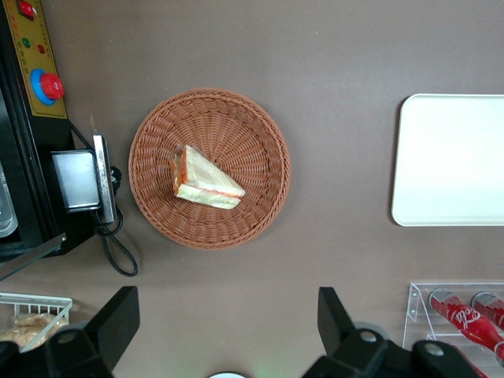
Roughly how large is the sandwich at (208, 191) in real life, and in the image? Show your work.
Actual size ≈ 14.0 cm
Opposite edges: (171, 161), (230, 208)
Size in pixels = √((230 - 171)² + (208 - 161)²) = 75 px
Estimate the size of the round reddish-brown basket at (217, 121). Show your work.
Actual size ≈ 28.9 cm
Opposite edges: (129, 168), (290, 168)
Size in pixels = 290 - 129 = 161 px
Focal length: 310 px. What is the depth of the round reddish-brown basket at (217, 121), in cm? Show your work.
Distance from the camera = focal length × actual size / size in pixels = 310 × 28.9 / 161 = 55.6 cm
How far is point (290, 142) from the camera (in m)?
0.602
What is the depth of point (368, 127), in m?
0.600
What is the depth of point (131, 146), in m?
0.594
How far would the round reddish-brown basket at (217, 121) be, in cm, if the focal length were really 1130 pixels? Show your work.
Distance from the camera = focal length × actual size / size in pixels = 1130 × 28.9 / 161 = 202.8 cm
